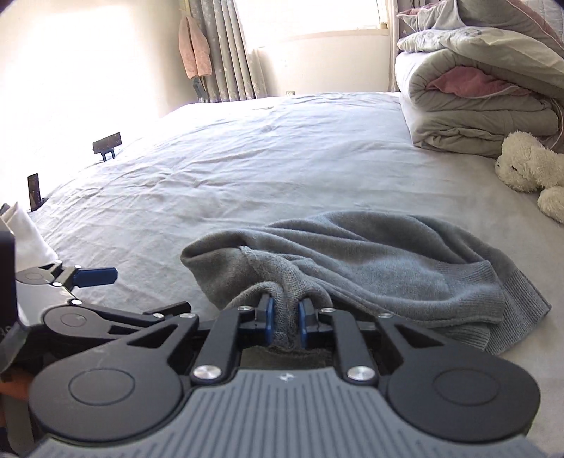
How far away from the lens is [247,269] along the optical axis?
0.552ft

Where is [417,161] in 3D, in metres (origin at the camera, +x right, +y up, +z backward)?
(0.276, 0.148, -0.480)

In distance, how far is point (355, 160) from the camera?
0.525 meters

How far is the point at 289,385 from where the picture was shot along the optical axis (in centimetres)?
5.4

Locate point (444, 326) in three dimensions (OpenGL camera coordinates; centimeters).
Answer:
(13.6, -7.9, -18.3)

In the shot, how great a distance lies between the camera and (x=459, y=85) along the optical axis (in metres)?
0.415

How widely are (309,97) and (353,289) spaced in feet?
4.311

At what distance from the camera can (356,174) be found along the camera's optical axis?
1.547 ft

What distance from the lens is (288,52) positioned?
6.846ft

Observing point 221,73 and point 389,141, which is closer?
point 389,141

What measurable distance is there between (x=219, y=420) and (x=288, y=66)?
2.719 metres

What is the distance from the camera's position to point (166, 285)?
309 mm

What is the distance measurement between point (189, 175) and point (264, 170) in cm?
19.9

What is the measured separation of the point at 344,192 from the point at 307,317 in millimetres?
350

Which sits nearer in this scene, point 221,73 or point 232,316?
point 232,316

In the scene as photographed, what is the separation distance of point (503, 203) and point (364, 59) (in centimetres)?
221.2

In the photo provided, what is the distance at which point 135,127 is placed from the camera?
1.987 metres

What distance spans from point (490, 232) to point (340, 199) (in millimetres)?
242

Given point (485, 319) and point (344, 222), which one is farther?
point (344, 222)

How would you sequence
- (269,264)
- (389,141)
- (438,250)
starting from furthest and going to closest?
1. (389,141)
2. (438,250)
3. (269,264)

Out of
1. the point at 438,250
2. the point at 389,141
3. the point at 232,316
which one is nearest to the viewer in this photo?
the point at 232,316

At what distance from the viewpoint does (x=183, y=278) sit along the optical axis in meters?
0.315

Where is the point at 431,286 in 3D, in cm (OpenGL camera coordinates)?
(13.6, -5.0, -21.2)
